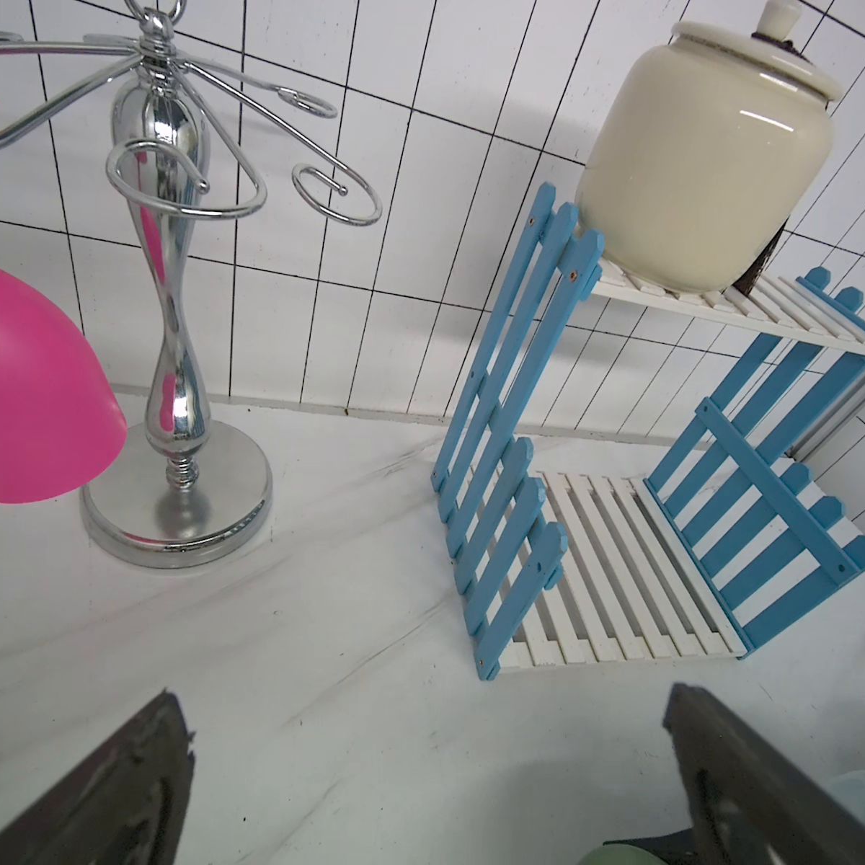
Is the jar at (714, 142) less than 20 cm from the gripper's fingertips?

No

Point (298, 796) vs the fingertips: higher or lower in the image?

Lower

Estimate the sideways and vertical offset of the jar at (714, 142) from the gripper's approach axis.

Right: 15.8 cm; up: 10.1 cm

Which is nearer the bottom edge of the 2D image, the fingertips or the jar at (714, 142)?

The fingertips

